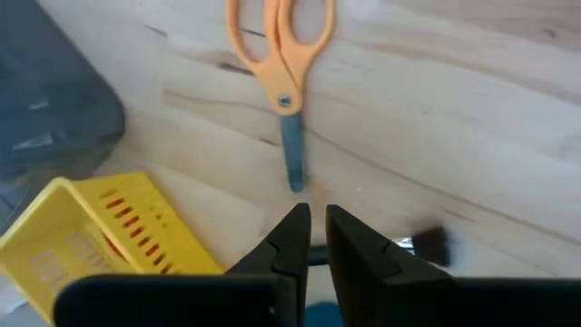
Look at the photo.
### In an unaltered print of this photo, which half, left or right, should you tell a friend to check for the part of the yellow tray seen at (87, 243)?
left

### Stitching this image onto the left end of a panorama, would the yellow tray seen at (87, 243) sit nearer the stitch line than the far edge?
no

